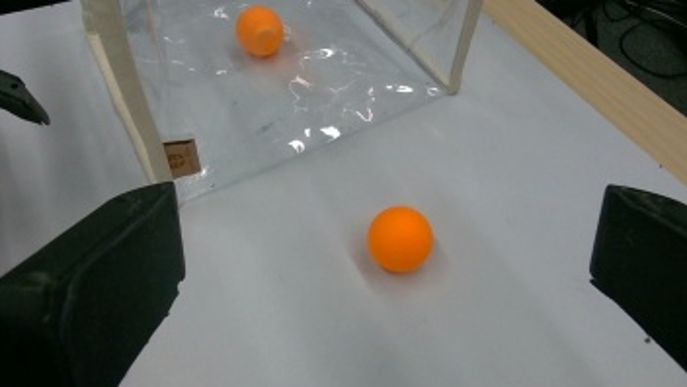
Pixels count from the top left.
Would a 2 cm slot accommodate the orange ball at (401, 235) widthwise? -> nope
